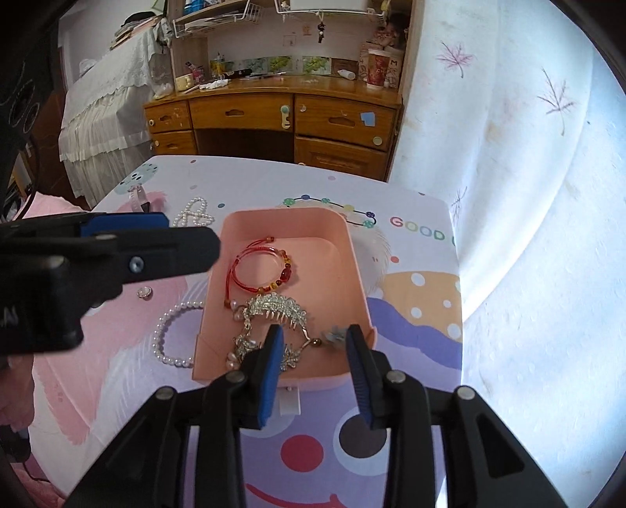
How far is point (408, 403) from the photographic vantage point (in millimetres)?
60

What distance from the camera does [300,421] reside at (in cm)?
16.4

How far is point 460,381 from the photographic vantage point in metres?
0.18

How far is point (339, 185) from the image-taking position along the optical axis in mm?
357

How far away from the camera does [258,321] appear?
20.8 centimetres

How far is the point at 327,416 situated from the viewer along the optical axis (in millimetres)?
167

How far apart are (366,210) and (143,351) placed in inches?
12.81

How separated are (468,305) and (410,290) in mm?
72

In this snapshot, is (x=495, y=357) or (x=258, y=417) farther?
(x=495, y=357)

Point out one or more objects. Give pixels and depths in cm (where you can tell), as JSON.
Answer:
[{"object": "silver rhinestone hair comb", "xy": [274, 309], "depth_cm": 20.4}, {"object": "wooden desk", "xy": [274, 113], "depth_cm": 70.3}, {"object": "red cord bracelet", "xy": [266, 270]}, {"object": "small blue-grey flower clip", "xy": [333, 336], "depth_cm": 20.0}]

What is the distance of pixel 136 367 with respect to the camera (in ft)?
0.57

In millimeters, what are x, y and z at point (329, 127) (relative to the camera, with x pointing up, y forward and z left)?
(471, 698, -49)

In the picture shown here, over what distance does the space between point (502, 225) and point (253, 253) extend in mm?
279

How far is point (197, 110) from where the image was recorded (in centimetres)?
74.3

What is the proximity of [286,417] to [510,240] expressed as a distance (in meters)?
0.28

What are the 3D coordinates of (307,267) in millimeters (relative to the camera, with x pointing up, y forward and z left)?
(2, 255, 7)

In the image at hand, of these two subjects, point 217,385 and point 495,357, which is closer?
point 217,385

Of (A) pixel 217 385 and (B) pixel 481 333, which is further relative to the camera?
(B) pixel 481 333
